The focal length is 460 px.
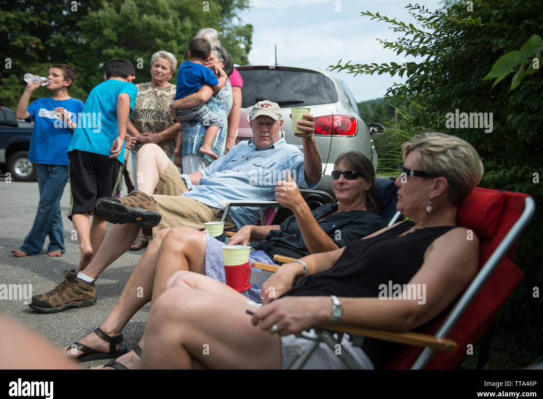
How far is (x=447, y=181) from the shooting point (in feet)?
6.21

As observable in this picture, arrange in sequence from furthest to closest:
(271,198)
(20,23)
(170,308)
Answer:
(20,23), (271,198), (170,308)

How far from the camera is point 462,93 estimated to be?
8.53 ft

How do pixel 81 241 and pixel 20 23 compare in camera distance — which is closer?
pixel 81 241

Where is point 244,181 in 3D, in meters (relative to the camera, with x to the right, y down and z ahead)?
(-0.22, -0.14, 3.71)

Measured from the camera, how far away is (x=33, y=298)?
3399 millimetres

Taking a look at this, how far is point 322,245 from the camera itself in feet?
8.28

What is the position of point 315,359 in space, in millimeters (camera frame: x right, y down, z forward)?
(160, 574, 1665)

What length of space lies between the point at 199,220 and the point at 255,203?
46 cm

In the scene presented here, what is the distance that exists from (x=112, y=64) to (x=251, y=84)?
1.58m

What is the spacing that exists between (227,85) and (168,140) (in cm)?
92

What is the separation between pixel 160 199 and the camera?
11.2 feet

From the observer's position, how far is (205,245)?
257 centimetres

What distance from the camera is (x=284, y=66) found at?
17.1ft

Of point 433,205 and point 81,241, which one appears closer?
point 433,205

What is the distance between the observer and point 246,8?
31.1m

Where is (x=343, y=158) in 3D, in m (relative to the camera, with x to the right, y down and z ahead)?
(0.46, -0.26, 2.97)

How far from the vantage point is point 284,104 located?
5026 millimetres

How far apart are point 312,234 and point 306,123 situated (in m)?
0.79

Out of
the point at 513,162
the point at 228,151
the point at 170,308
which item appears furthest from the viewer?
the point at 228,151

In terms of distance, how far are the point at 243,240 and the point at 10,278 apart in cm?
250

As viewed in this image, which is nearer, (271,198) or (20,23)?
(271,198)
